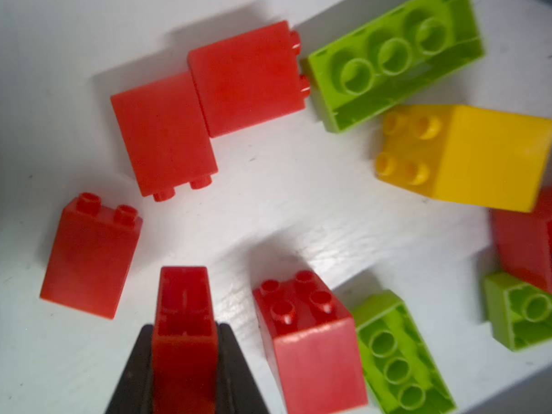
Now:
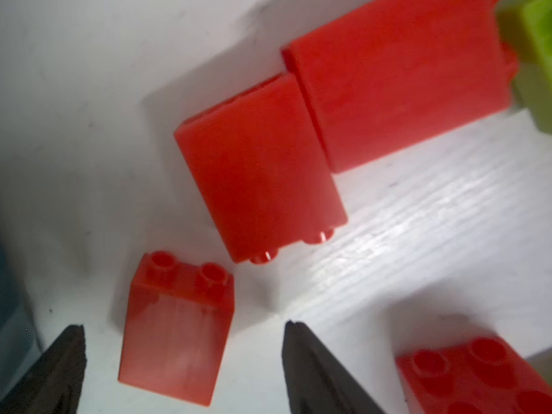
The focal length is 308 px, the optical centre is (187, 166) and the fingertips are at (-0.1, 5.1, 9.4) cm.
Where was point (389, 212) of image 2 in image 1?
[249, 179]
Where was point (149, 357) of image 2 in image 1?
[69, 275]
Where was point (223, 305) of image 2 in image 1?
[132, 234]
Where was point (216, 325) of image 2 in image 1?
[125, 247]
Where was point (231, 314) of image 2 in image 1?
[136, 237]
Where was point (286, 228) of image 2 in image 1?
[180, 173]
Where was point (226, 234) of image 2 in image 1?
[139, 175]
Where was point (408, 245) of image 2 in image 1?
[261, 203]
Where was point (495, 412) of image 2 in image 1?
[299, 305]
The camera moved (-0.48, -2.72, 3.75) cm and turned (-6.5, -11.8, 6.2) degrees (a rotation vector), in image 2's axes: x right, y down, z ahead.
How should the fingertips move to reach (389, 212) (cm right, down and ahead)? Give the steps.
Same point in image 1: (249, 179)
Lens distortion: small
With the camera's turn undone = (249, 179) rotated by (6.5, 11.8, -6.2) degrees = (318, 133)
Parallax in y = 133 − 212 = -79 px
Pixels from centre = 133 − 166 = -33 px
Depth = (focal length × move down − pixels from centre × move ahead) / parallax = (308 × (-2.72) − (-33) × 3.75) / (-79) = (-837.76 − (-123.75)) / (-79) = -714.01 / (-79) = 9.0 cm
Right of the camera = (x − centre x) × depth / focal length = (389 − 187) × 9.0 / 308 = 5.9 cm
Down from the camera = (y − centre y) × depth / focal length = (212 − 166) × 9.0 / 308 = 1.3 cm
Offset = (right, down, depth) − fingertips = (5.9, 1.3, 9.0) − (-0.1, 5.1, 9.4) = (6.0, -3.8, -0.4) cm
Would closing now pinch that exact spot? no
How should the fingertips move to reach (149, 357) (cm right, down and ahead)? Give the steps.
Same point in image 1: (69, 275)
Lens distortion: small
With the camera's turn undone = (69, 275) rotated by (6.5, 11.8, -6.2) degrees = (149, 240)
Parallax in y = 240 − 357 = -117 px
Pixels from centre = 240 − 166 = 74 px
Depth = (focal length × move down − pixels from centre × move ahead) / parallax = (308 × (-2.72) − 74 × 3.75) / (-117) = (-837.76 − 277.5) / (-117) = -1115.26 / (-117) = 9.5 cm
Right of the camera ≈ -1.2 cm
Down from the camera ≈ 5.6 cm
Offset = (right, down, depth) − fingertips = (-1.2, 5.6, 9.5) − (-0.1, 5.1, 9.4) = (-1.1, 0.5, 0.1) cm
Would closing now pinch that exact spot? yes
